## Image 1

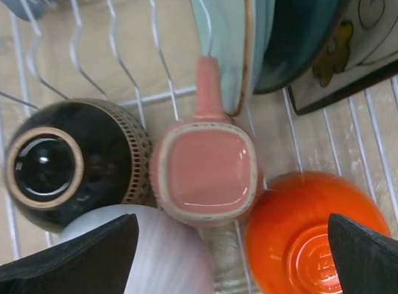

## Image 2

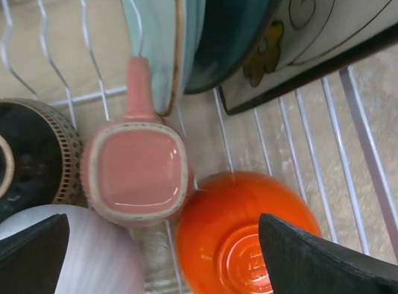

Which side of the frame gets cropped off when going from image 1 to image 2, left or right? Left
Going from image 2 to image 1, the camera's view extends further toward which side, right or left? Left
